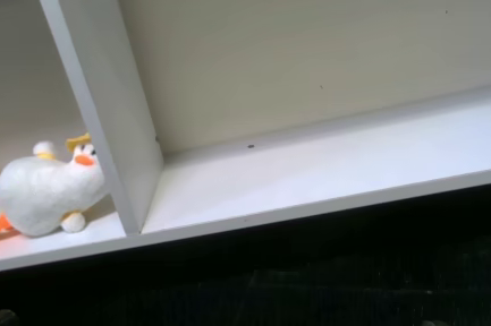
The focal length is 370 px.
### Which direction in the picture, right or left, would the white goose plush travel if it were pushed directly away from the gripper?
left

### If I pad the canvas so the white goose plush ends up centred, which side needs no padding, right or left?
right

